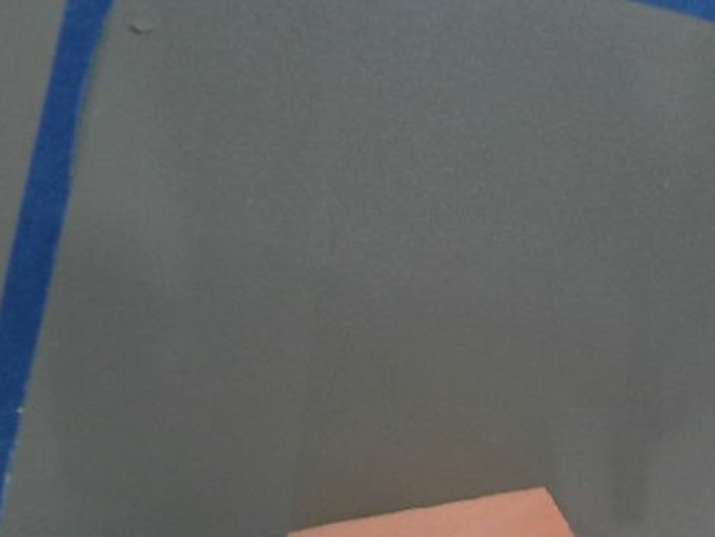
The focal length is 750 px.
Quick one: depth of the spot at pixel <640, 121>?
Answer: 0.165m
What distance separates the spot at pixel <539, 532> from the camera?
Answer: 0.154m
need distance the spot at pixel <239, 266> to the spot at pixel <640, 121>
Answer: 0.095m
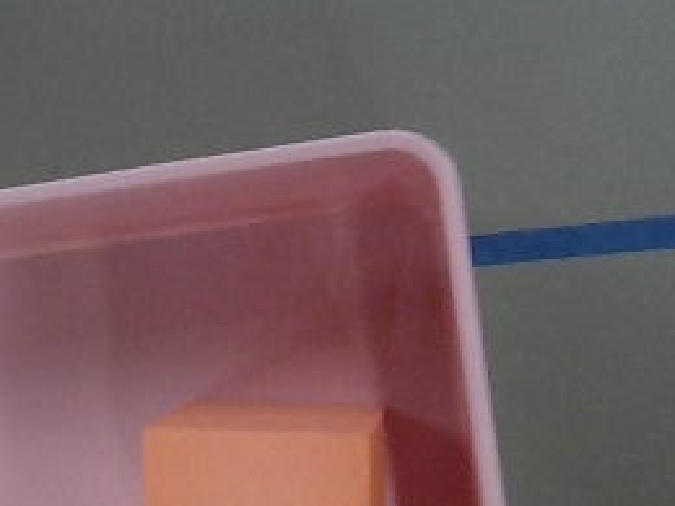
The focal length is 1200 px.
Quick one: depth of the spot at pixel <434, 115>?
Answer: 0.364m
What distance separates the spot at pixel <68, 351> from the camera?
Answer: 0.371m
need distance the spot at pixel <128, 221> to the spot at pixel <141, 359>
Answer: 0.049m
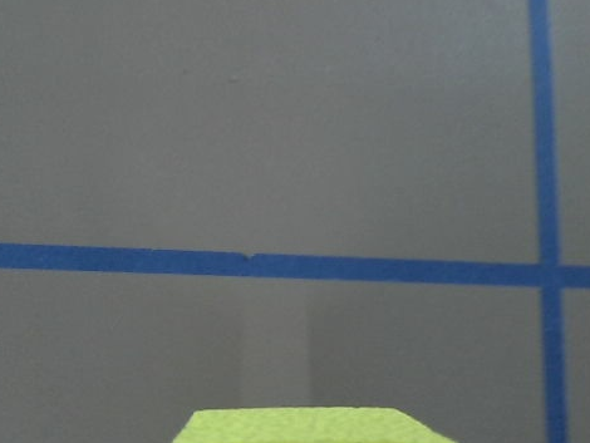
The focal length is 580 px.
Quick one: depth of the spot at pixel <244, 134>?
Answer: 0.248m
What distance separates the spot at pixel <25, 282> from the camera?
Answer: 0.223m
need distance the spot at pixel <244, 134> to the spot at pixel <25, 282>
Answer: 0.107m
